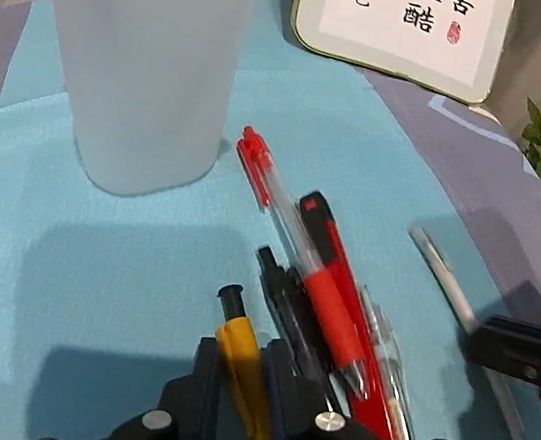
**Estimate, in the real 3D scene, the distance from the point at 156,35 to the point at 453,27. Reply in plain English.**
As the crow flies, the point at 156,35 to the point at 453,27 is 272 mm.

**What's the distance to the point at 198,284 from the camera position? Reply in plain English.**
The camera is separated from the point at 198,284 by 137 mm.

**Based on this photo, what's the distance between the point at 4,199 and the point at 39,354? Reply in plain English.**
Going straight from the point at 4,199 to the point at 39,354 covers 77 mm.

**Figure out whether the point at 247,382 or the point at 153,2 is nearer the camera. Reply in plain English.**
Between the point at 153,2 and the point at 247,382, the one more in the foreground is the point at 153,2.

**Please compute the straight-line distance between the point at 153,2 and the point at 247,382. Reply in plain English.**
The distance of the point at 153,2 from the point at 247,382 is about 118 mm.

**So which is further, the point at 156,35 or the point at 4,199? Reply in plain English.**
Comparing the point at 156,35 with the point at 4,199, the object at greater depth is the point at 4,199.

